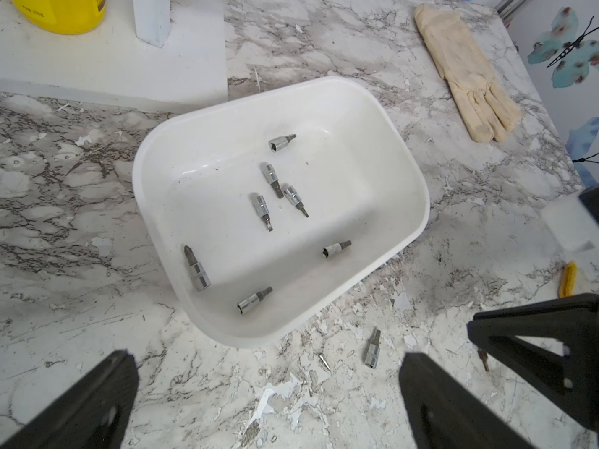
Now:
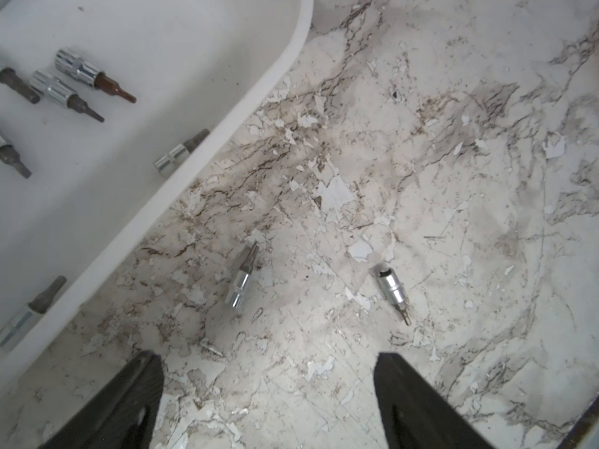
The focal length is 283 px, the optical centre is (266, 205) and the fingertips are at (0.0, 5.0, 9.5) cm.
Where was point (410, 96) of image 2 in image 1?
[447, 263]
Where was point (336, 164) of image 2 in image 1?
[404, 285]
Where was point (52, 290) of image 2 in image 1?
[266, 291]
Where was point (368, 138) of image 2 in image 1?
[423, 277]
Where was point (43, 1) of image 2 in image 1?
[292, 154]
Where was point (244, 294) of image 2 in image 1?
[346, 338]
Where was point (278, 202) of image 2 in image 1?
[372, 293]
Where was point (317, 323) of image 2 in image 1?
[380, 374]
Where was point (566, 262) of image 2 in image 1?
[530, 406]
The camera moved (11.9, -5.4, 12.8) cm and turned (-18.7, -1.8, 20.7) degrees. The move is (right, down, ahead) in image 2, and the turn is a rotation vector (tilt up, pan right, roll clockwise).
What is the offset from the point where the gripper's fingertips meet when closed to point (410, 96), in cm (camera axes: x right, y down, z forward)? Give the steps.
Match in image 1: (447, 263)
Lens distortion: small
Without the rotation = (447, 263) rotated by (18.7, 1.8, -20.7) degrees = (457, 99)
Shift in x = 457 − 410 = 47 px
Pixels from centre = 457 − 266 = 191 px
Depth = (focal length × move right − pixels from centre × move ahead) / shift = (283 × 11.9 − 191 × 12.8) / 47 = (3367.7 − 2444.8) / 47 = 922.9 / 47 = 19.6 cm
Right of the camera ≈ 10.0 cm
Down from the camera ≈ -7.1 cm
Offset = (right, down, depth) − fingertips = (10.0, -7.1, 19.6) − (0.0, 5.0, 9.5) = (10.0, -12.1, 10.1) cm
Is that point where the fingertips would close? no
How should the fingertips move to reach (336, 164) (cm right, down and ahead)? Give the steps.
Match in image 1: (404, 285)
Lens distortion: small
Without the rotation = (404, 285) rotated by (18.7, 1.8, -20.7) degrees = (417, 138)
Shift in x = 417 − 336 = 81 px
Pixels from centre = 417 − 266 = 151 px
Depth = (focal length × move right − pixels from centre × move ahead) / shift = (283 × 11.9 − 151 × 12.8) / 81 = (3367.7 − 1932.8) / 81 = 1434.9 / 81 = 17.7 cm
Right of the camera ≈ 4.4 cm
Down from the camera ≈ -2.4 cm
Offset = (right, down, depth) − fingertips = (4.4, -2.4, 17.7) − (0.0, 5.0, 9.5) = (4.4, -7.4, 8.2) cm
Is that point where the fingertips would close? no
